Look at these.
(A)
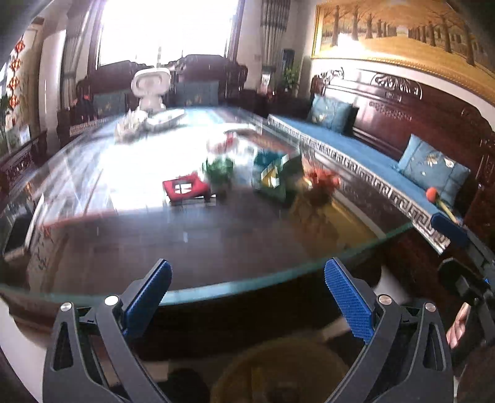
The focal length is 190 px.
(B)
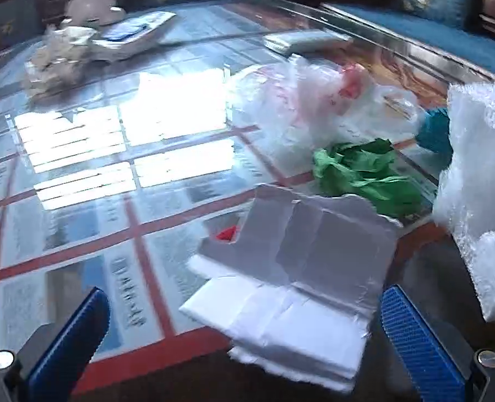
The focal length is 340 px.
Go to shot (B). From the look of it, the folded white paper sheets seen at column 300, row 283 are 14 cm from the camera.
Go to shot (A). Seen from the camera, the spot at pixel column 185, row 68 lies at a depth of 172 cm.
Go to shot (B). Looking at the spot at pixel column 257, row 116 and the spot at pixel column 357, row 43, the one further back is the spot at pixel column 357, row 43.
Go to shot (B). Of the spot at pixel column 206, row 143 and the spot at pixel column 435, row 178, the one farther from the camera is the spot at pixel column 206, row 143.
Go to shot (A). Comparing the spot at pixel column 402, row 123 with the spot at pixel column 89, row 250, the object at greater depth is the spot at pixel column 402, row 123.
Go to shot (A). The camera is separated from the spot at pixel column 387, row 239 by 25 cm.
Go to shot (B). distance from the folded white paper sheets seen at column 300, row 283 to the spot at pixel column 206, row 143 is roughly 16 cm
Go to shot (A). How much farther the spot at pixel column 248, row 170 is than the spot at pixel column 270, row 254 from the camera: 18 cm.
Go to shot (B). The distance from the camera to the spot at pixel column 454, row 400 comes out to 6 cm.
